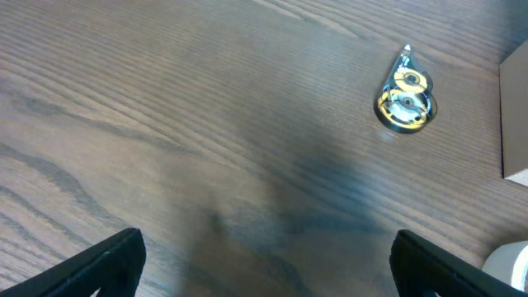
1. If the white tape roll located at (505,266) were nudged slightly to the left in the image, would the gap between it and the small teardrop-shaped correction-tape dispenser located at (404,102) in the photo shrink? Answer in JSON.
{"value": "yes"}
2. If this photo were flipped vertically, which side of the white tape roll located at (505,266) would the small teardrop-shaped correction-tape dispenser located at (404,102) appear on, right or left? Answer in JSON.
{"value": "left"}
